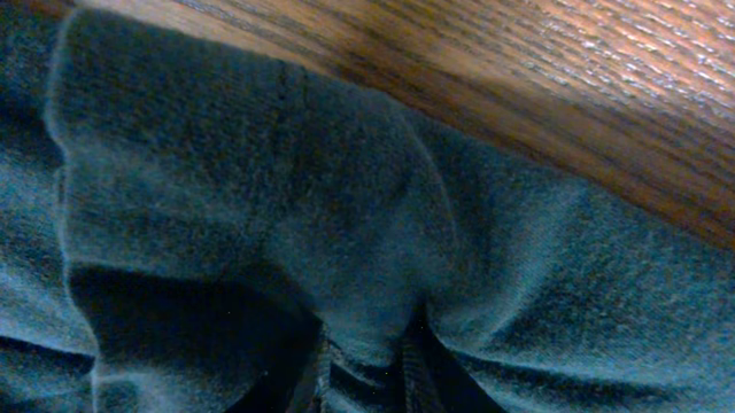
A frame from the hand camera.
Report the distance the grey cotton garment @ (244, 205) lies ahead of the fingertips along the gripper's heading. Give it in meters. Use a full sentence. The grey cotton garment lies ahead of the gripper tips, along the gripper axis, by 0.005 m.
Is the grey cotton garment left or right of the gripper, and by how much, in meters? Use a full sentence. The lateral offset of the grey cotton garment from the gripper fingertips is 0.027 m left.
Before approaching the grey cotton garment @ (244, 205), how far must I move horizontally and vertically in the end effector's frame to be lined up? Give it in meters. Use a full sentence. The alignment correction needed for the grey cotton garment @ (244, 205) in the gripper's frame is 0.027 m left and 0.036 m up.
